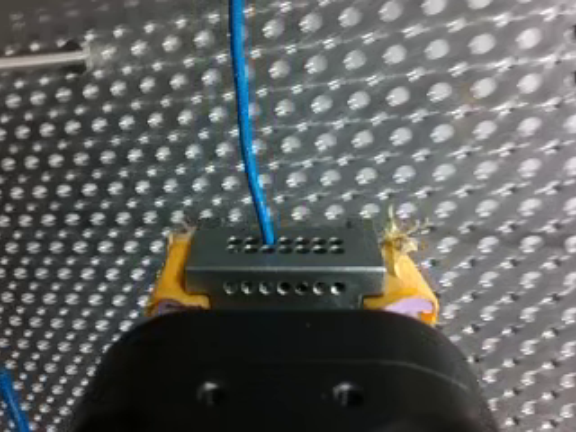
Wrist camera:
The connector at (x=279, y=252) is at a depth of 0.121 metres.
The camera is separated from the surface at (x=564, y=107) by 0.253 metres.
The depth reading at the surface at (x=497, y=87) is 0.259 metres.
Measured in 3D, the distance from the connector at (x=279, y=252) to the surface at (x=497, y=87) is 0.185 metres.
